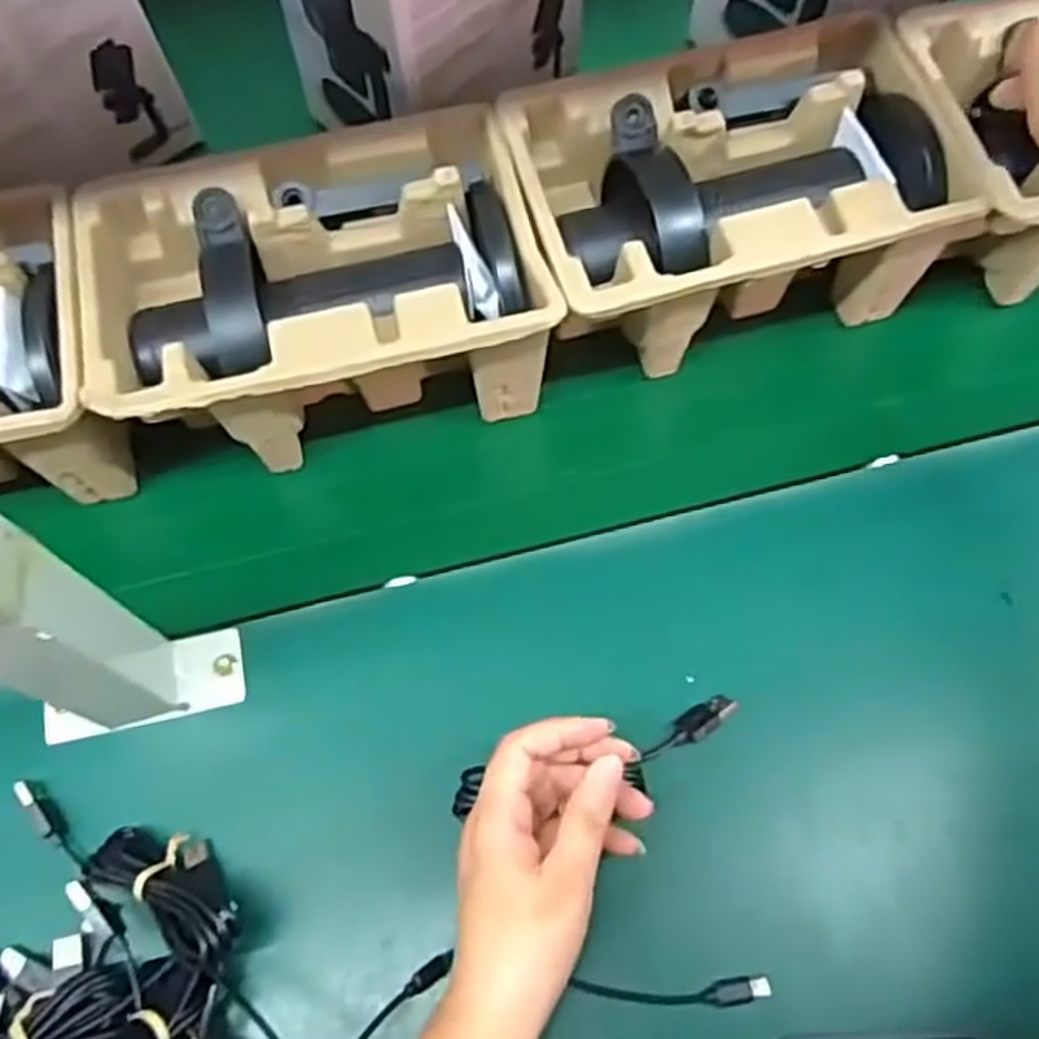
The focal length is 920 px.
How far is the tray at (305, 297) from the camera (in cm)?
49.5
